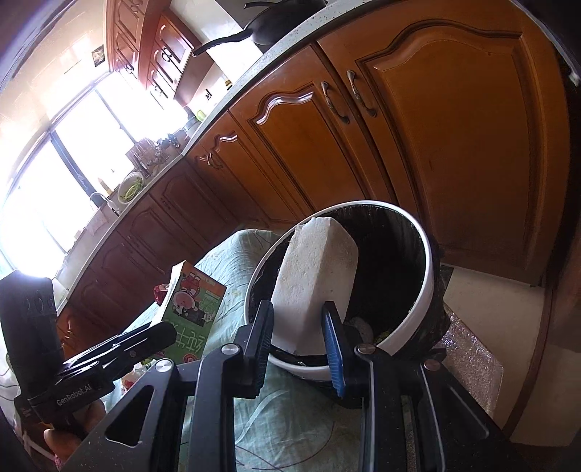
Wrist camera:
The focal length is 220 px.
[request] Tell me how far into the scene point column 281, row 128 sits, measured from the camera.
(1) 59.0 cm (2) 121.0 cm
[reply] 1
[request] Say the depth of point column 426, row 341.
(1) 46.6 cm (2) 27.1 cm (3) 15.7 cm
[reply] 3
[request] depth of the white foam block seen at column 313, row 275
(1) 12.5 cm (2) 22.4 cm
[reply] 1
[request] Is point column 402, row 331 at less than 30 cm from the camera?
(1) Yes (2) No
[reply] 1
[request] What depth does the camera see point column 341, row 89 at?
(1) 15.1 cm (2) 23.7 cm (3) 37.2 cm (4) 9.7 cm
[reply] 3
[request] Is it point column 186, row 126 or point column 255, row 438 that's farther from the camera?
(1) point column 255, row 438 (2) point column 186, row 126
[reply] 2
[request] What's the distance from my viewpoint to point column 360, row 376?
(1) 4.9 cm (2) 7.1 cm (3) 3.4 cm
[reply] 2
